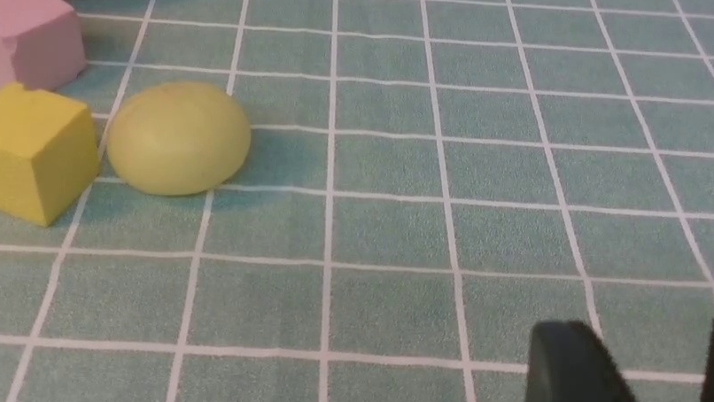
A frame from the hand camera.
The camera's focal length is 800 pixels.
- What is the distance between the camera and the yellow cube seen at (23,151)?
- 28.0 cm.
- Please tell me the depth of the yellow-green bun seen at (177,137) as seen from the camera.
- 29.9 cm.
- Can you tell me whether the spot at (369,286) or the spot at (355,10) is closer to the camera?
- The spot at (369,286).
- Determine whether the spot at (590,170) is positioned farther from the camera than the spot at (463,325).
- Yes.
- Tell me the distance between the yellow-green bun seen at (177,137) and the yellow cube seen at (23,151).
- 5.4 cm.
